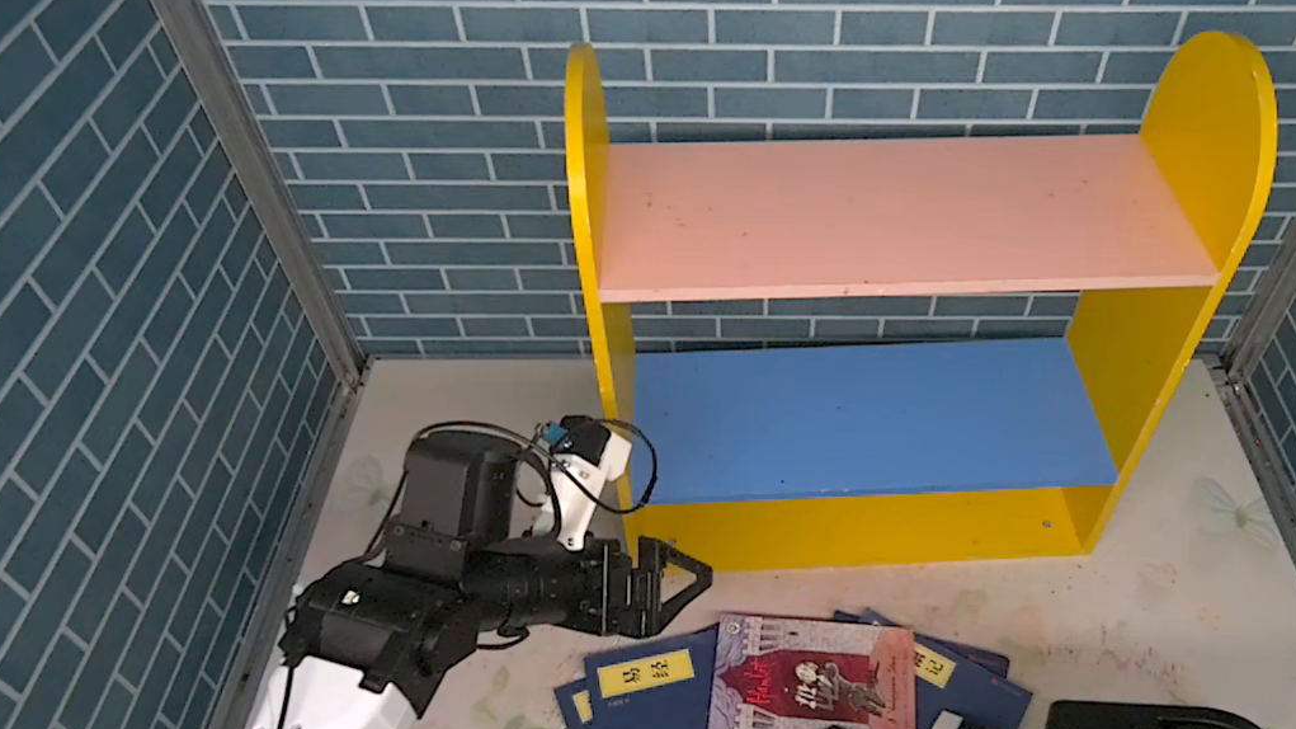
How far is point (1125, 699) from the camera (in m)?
0.957
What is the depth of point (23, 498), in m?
0.719
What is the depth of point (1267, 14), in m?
0.928
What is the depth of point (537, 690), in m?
0.950
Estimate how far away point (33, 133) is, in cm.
73.8
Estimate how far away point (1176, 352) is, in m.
0.807
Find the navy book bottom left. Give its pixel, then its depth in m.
(574, 700), 0.927 m
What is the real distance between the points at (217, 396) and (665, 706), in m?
0.577
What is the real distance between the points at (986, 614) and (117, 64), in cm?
98.9
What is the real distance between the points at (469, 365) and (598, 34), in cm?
50.5
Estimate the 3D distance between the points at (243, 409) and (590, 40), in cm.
55.4
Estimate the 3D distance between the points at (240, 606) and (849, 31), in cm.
90.3
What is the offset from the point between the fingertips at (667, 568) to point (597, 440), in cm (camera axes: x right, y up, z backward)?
-4.4, 10.0, 6.0
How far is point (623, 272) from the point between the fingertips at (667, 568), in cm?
23.4
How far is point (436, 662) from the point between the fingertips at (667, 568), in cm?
24.1
